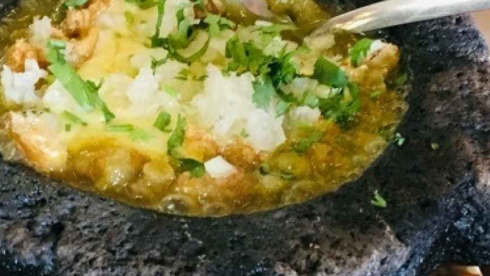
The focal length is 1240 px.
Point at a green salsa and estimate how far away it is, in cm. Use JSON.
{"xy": [185, 85], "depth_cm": 43.7}
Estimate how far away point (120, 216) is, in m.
0.385
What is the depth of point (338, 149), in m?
0.420
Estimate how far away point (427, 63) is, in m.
0.443
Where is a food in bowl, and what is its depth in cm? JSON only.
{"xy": [195, 264], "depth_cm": 37.1}
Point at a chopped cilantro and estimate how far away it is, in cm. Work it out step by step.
Location: (76, 83)
Opposite edges: (47, 44), (110, 121)
Apparent size = √((110 − 47)² + (121 − 44)²) = 99 px
True size ≈ 3.3 cm
Distance = focal length × true size ÷ apparent size = 1240 × 3.3 ÷ 99 = 41.3 cm
